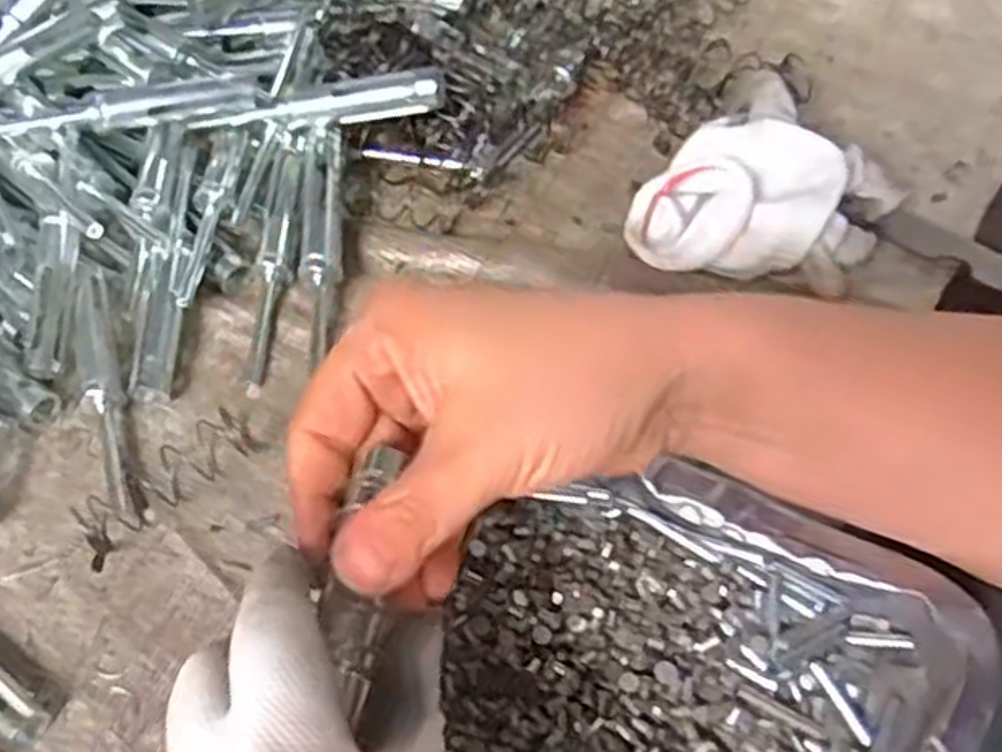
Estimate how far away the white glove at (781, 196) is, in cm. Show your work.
Edges: (790, 87), (636, 257)
True size ≈ 9.8 cm
Apparent size = sqrt((790 - 636)^2 + (257 - 87)^2) = 229 px
Focal length ≈ 970 px
Distance from the camera = focal length * true size / apparent size = 970 * 9.8 / 229 = 41.5 cm
